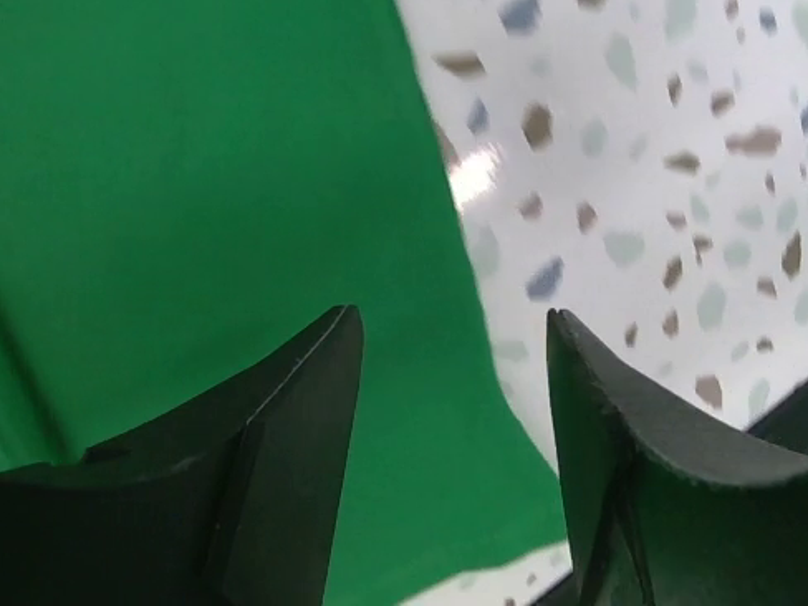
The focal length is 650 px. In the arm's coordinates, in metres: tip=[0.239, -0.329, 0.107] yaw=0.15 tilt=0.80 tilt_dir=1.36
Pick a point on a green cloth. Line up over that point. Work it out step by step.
Green cloth: at (196, 163)
Going straight down, the gripper lands at: (379, 260)
Offset right in the picture ~ -0.059 m
Offset up in the picture ~ 0.034 m
Picture right, in the arm's axes = (cos(yaw), sin(yaw)) = (cos(0.15), sin(0.15)) = (0.989, 0.149)
Picture up, in the arm's axes = (-sin(yaw), cos(yaw)) = (-0.149, 0.989)
Move = offset right * picture right + offset up * picture up = -0.059 * (0.989, 0.149) + 0.034 * (-0.149, 0.989) = (-0.063, 0.025) m
New position = tip + move = (0.239, -0.329) + (-0.063, 0.025) = (0.176, -0.304) m
Length of the move = sqrt((-0.063)**2 + 0.025**2) = 0.068 m
Already lined up (within 0.02 m)? 0.068 >= 0.02, so no
